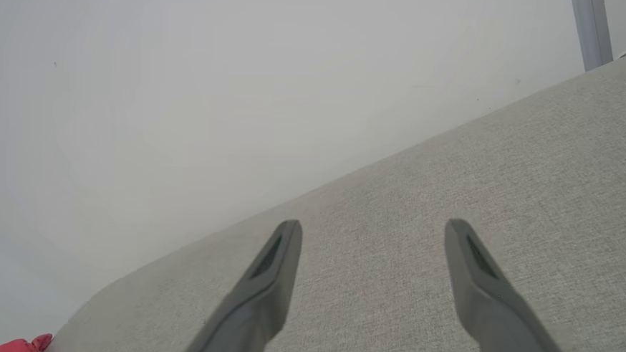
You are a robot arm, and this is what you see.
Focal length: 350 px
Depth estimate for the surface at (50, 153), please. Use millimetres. 760 millimetres from the camera.
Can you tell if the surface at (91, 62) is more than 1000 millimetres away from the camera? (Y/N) N.
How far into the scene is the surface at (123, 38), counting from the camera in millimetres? About 608 millimetres from the camera.
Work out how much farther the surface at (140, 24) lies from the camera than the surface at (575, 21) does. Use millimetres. by 124 millimetres
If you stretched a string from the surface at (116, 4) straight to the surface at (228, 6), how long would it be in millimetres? My estimate is 177 millimetres.
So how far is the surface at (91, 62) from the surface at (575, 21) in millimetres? Straight line: 769 millimetres.
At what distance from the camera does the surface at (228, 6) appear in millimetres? Looks like 553 millimetres.
